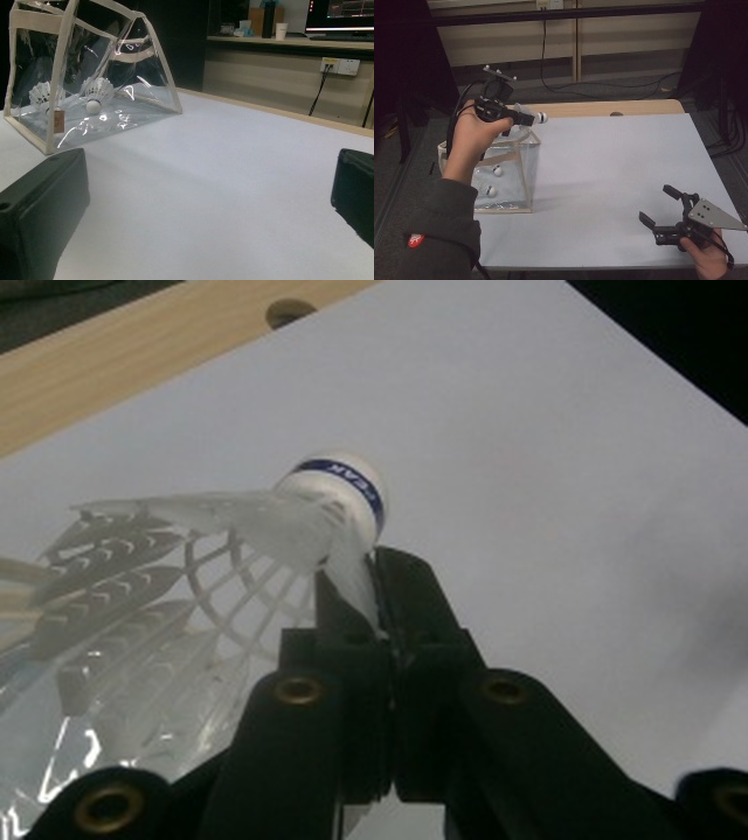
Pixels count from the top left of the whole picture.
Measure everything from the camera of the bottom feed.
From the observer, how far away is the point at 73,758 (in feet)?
0.96

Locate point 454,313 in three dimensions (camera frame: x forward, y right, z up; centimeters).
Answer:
(52.2, 6.9, 21.8)

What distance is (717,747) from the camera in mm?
397

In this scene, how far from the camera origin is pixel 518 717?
2.69 inches

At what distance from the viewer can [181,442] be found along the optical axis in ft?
1.30

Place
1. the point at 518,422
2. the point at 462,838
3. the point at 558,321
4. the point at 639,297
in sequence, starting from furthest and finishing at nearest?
the point at 639,297, the point at 558,321, the point at 518,422, the point at 462,838

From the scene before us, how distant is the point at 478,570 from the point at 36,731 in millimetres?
291

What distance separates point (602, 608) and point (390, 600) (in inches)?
14.30

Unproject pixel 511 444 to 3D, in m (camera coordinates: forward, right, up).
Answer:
(0.471, 0.106, 0.091)

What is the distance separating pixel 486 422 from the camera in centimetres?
47.4

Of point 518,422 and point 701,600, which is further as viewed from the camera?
point 518,422

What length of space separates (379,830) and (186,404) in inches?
12.20

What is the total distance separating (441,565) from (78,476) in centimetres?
25.0

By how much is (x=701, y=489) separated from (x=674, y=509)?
37 millimetres

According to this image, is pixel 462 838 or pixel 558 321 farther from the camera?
pixel 558 321

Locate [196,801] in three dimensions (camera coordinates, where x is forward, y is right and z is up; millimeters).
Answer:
(62, -20, -27)

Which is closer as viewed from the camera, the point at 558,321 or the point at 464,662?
the point at 464,662

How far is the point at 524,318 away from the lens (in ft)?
1.77

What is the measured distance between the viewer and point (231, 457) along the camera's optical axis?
40.1 centimetres

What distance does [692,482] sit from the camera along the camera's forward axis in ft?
1.63

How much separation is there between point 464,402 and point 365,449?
10.2 centimetres

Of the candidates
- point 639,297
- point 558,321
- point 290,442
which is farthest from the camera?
point 639,297

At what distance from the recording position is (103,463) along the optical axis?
37.4 cm
